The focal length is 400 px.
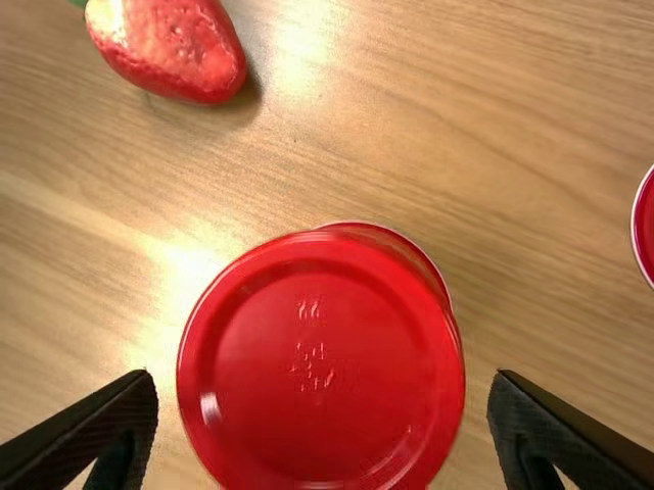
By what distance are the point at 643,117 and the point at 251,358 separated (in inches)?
8.25

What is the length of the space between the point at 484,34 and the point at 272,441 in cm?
20.7

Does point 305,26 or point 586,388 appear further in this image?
point 305,26

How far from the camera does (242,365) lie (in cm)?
8.7

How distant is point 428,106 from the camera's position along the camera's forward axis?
0.20m

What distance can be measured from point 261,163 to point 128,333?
115 mm

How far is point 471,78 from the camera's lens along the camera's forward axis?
195 mm

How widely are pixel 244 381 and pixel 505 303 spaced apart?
0.14 metres

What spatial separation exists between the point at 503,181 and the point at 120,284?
0.673 ft

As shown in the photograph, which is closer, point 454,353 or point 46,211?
point 454,353

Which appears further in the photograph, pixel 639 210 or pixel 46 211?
pixel 46 211

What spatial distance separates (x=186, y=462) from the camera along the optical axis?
0.664 feet

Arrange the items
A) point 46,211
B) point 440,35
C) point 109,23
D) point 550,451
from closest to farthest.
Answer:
point 550,451 → point 109,23 → point 440,35 → point 46,211

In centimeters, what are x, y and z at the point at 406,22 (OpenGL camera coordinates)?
(4.4, 11.5, -20.2)

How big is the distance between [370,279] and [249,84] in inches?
6.56

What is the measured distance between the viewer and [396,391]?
0.08 m

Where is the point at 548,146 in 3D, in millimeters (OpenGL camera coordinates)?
(109, 48, -188)

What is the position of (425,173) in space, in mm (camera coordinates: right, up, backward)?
(52, 36, -196)

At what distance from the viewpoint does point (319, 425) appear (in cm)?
8.4

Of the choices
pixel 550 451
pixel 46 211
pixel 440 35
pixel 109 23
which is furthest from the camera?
pixel 46 211

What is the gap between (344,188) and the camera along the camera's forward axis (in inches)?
7.90

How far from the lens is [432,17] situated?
0.656 ft

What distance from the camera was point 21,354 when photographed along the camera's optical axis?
22.0cm
